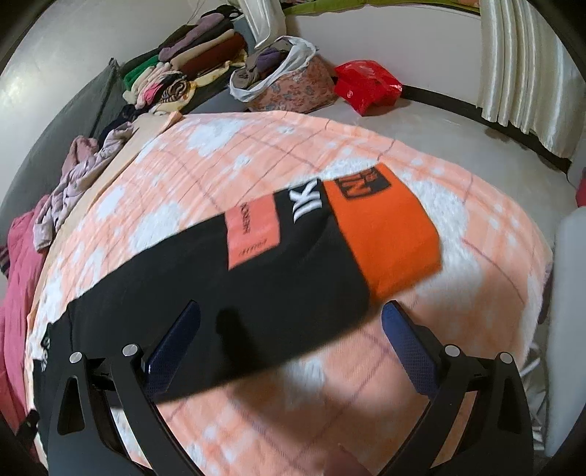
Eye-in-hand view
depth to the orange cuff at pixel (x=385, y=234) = 9.8 cm
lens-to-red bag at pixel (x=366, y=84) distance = 85.9 cm
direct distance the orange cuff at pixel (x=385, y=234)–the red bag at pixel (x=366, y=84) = 112.3 cm
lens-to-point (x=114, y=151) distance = 62.2 cm
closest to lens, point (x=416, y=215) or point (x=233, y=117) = Point (x=416, y=215)
